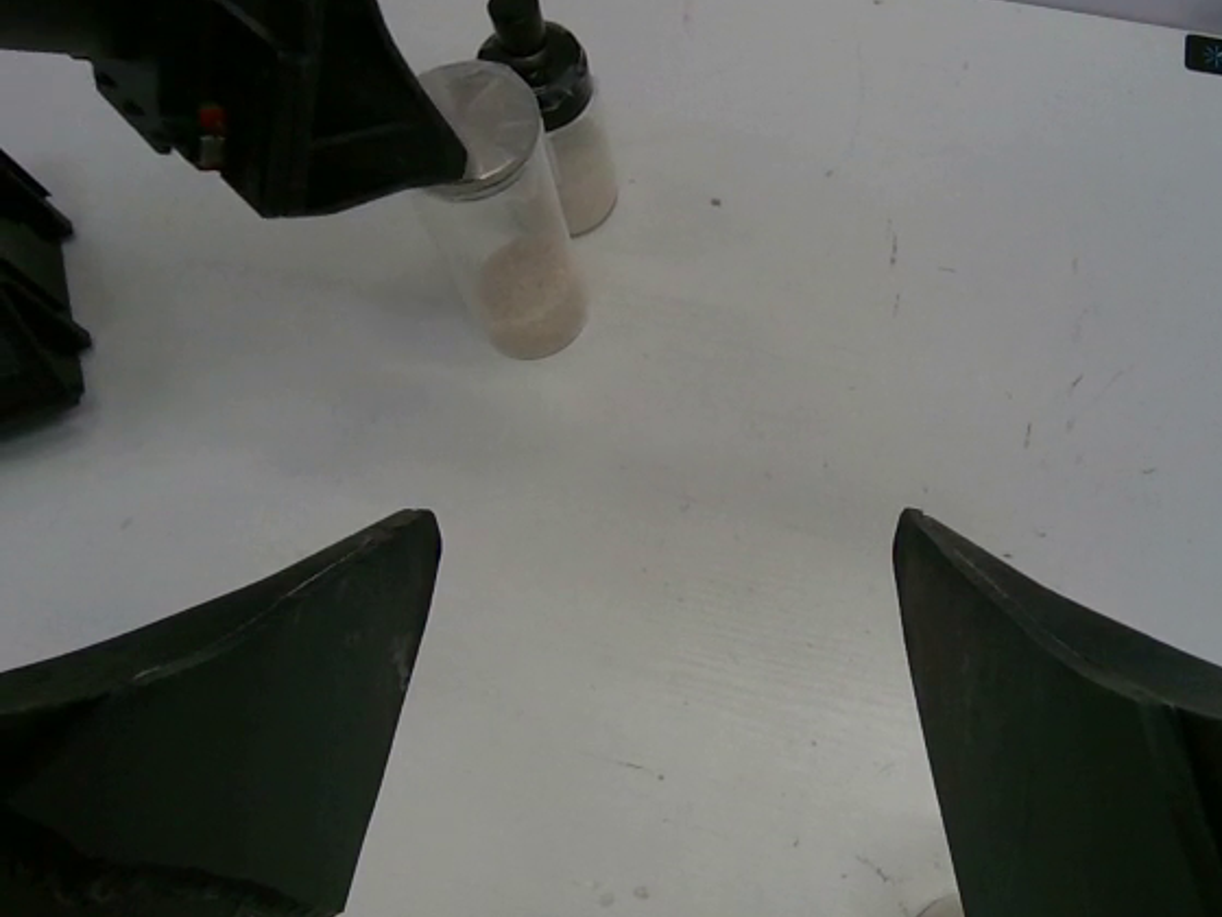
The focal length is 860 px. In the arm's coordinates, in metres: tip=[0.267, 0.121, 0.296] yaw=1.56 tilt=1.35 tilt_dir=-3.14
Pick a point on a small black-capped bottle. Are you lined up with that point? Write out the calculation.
Small black-capped bottle: pixel (535, 46)
Where the gripper would land if it went straight down: (714, 738)
Gap right in the picture ≈ -0.085 m
Gap up in the picture ≈ 0.304 m
Picture right, in the arm's axes = (cos(yaw), sin(yaw)) = (cos(1.56), sin(1.56)) = (0.011, 1.000)
Picture up, in the arm's axes = (-sin(yaw), cos(yaw)) = (-1.000, 0.011)
Move = gap right × picture right + gap up × picture up = -0.085 × (0.011, 1.000) + 0.304 × (-1.000, 0.011) = (-0.305, -0.082) m
New position = tip + move = (0.267, 0.121) + (-0.305, -0.082) = (-0.038, 0.039) m
Length of the move = √((-0.305)² + (-0.082)²) = 0.316 m
Lined up (within 0.02 m)? 0.316 ≥ 0.02, so no
